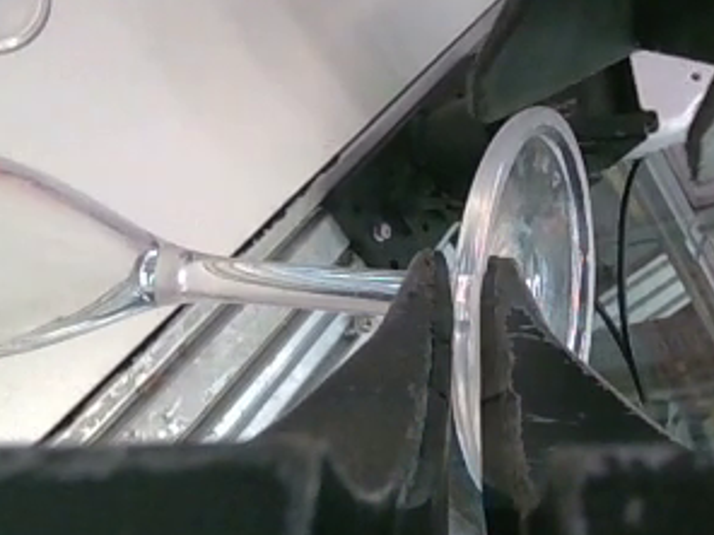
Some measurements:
From the spot at column 88, row 119, how far is the spot at column 510, row 242, in mm? Roughly is fine.
Answer: approximately 323 millimetres
Camera distance of the spot at column 703, row 413, in mm? Roughly is fine.
Answer: approximately 792 millimetres
Depth order question: does the spot at column 510, row 242 come after the spot at column 88, row 119 going away from the camera?
Answer: no
What's the straight distance from the spot at column 527, row 398 over to the spot at column 268, row 162, in mm? Roughly is fine.
Answer: approximately 430 millimetres
Tell me whether the spot at column 527, row 398 is closer to the camera than the spot at column 652, row 112.
Answer: yes
Give me the depth of the spot at column 452, row 20. In mm, please. Roughly is fine.
Answer: approximately 657 millimetres
How far from the camera would you say the spot at column 268, row 162 is, in mm? Roughly is fine.
Answer: approximately 510 millimetres
